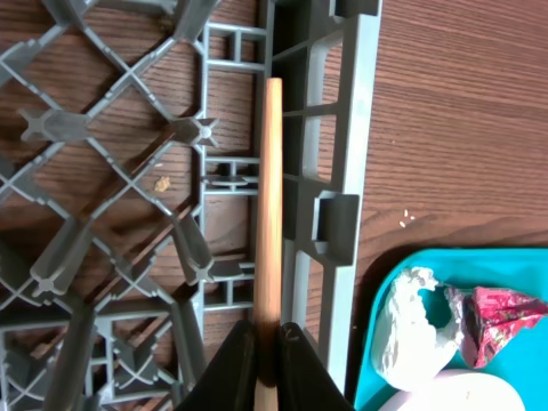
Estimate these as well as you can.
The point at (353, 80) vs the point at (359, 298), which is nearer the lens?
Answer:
the point at (353, 80)
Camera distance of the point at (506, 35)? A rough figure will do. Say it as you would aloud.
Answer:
twenty-nine centimetres
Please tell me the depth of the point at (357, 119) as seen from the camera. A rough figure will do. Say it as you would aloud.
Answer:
fourteen centimetres
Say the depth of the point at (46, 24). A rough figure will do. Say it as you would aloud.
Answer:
eighteen centimetres
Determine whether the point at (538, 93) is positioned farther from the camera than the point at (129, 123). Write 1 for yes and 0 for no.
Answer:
1
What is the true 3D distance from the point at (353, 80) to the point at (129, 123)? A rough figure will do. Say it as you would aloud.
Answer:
thirteen centimetres
